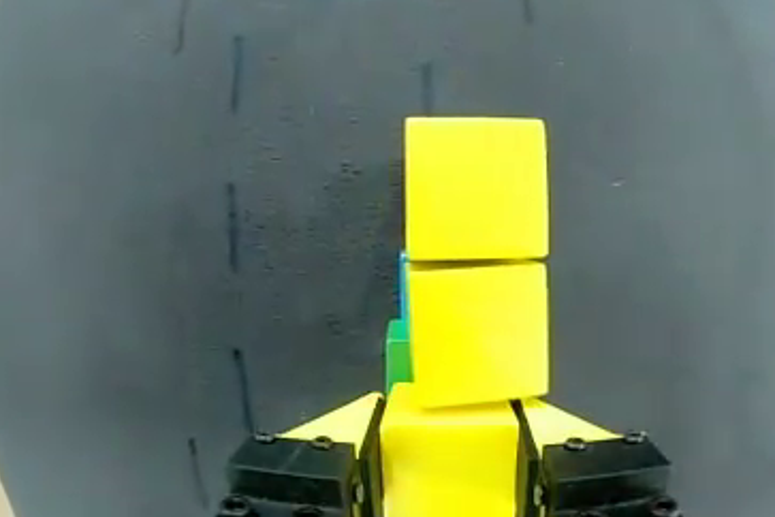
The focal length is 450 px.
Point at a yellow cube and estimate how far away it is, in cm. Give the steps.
Position in the image: (477, 204)
Endpoints: (477, 118), (477, 259)
Apparent size = 259 - 118 = 141 px
Actual size: about 3.0 cm
Distance = focal length * actual size / apparent size = 450 * 3.0 / 141 = 9.6 cm
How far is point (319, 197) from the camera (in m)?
0.178
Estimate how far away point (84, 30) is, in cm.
16.3
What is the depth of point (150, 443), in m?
0.167
